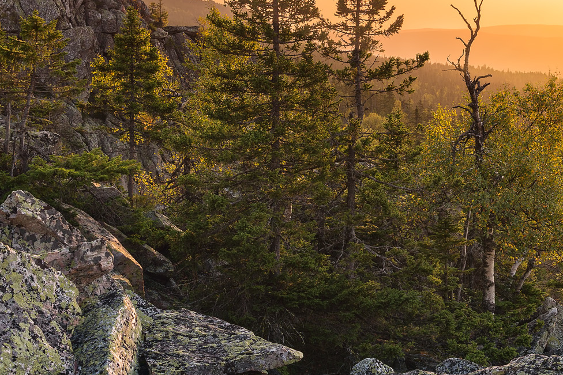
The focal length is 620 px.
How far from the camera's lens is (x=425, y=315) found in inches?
908

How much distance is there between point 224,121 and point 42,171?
37.9 ft

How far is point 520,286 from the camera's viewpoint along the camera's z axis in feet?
128

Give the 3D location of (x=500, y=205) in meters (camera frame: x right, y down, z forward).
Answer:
(11.29, 0.95, 30.46)

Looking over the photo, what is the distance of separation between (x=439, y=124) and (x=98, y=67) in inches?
1389

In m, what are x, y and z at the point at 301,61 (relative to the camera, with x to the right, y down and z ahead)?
(1.03, -5.77, 28.43)

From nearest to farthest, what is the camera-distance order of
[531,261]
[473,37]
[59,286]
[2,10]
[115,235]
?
[59,286] → [115,235] → [473,37] → [531,261] → [2,10]

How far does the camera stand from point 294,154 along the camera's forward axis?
27.4 meters

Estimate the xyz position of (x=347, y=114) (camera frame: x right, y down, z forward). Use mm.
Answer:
(4019, -4329, 36663)

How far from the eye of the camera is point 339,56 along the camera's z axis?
135 feet

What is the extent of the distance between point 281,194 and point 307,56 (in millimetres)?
7166

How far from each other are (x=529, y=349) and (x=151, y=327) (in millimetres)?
17130

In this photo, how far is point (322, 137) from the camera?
89.5 feet

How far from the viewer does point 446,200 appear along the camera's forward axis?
30649mm

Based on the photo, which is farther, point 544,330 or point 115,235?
point 544,330

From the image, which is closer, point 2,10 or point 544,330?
point 544,330

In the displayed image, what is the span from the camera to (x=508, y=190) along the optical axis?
30.4m

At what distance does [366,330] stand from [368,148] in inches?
387

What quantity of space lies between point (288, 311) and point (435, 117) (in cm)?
3358

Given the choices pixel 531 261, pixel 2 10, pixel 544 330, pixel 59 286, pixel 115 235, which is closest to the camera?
pixel 59 286

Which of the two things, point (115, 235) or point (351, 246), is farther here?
point (351, 246)

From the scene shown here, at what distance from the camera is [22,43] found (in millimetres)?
43011

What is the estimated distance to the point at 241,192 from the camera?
2793 cm
